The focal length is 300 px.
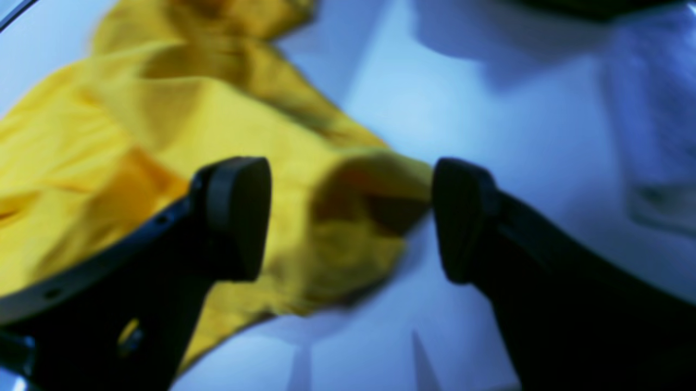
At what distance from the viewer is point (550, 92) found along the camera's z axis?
0.23 meters

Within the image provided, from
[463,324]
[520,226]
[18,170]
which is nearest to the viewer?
[520,226]

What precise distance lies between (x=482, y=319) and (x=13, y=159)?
0.44 m

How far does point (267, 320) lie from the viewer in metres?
0.21

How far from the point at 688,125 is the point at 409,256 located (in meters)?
0.21

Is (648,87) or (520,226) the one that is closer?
(520,226)

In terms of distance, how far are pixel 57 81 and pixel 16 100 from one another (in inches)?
3.09

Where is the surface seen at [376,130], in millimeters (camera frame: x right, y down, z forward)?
(23, -54, 242)

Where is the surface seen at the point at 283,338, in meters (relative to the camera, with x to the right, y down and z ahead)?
(-0.046, 0.099, 0.208)

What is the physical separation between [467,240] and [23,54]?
537 mm

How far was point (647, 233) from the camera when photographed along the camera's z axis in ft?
0.62

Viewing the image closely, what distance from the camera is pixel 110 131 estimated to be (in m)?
0.28

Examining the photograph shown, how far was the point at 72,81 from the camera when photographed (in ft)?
0.98

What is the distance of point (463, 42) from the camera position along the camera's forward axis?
252 millimetres

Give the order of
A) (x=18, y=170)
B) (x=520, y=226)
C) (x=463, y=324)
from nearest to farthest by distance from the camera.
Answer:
(x=520, y=226), (x=463, y=324), (x=18, y=170)

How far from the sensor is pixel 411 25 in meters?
0.27

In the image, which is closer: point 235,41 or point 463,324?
point 463,324

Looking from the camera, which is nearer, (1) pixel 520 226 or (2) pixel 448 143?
(1) pixel 520 226

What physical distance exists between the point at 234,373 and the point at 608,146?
0.31 meters

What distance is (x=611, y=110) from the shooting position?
0.21 meters

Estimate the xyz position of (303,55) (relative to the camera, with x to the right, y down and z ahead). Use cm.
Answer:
(-4.2, -13.1, 27.8)

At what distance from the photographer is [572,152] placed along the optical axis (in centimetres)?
21.1
